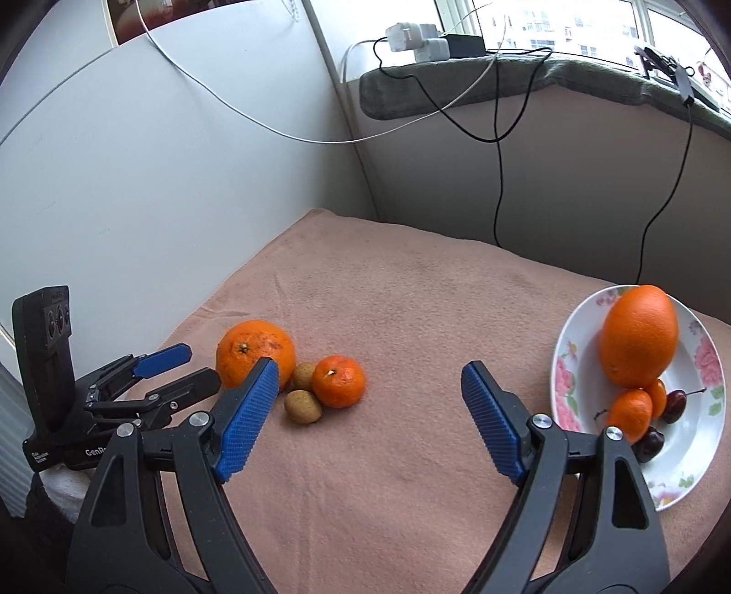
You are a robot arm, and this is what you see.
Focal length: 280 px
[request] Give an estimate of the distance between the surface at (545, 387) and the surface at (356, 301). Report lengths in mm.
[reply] ~191 millimetres.
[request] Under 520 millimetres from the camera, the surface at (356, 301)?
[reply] Yep.
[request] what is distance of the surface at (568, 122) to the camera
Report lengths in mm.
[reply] ~225 millimetres.
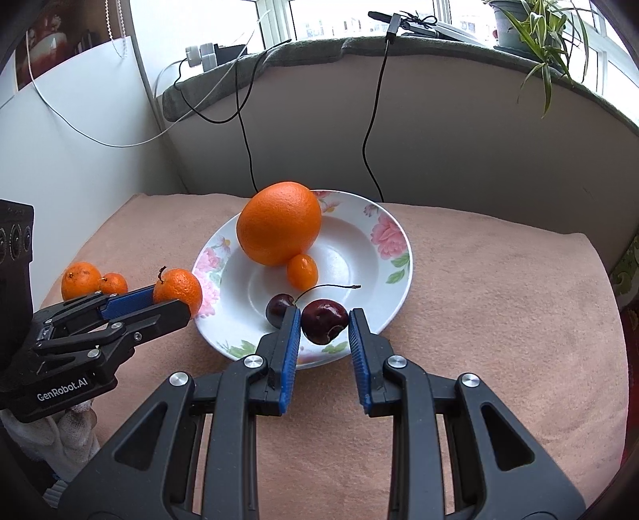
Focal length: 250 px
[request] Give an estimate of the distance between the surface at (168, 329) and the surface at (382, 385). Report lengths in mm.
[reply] ~122 millimetres.
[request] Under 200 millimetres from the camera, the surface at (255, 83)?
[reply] Nope.
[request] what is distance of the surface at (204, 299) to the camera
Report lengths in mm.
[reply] ~177 millimetres.
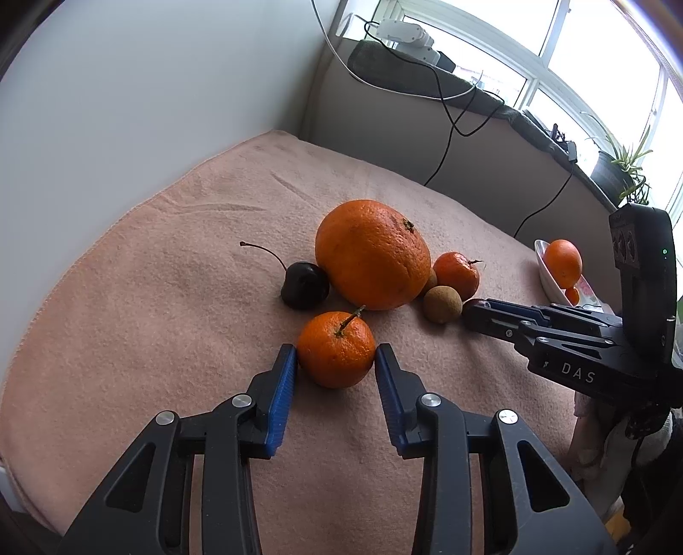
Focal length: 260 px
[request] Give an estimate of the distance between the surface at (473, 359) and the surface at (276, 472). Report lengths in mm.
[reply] ~142 millimetres.
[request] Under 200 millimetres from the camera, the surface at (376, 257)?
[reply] Yep.
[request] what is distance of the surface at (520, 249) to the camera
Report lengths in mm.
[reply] ~326 millimetres.
